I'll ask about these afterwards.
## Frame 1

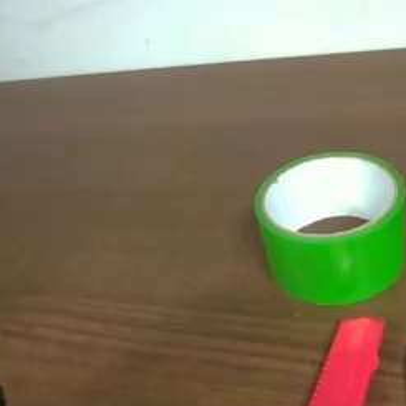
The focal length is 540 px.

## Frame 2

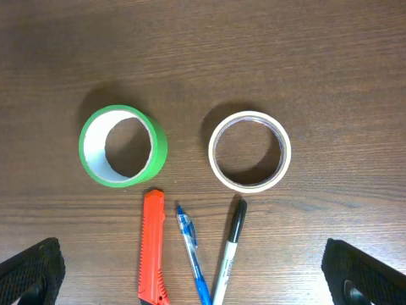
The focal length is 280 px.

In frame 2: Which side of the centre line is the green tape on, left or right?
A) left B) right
A) left
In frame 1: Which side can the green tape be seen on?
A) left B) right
B) right
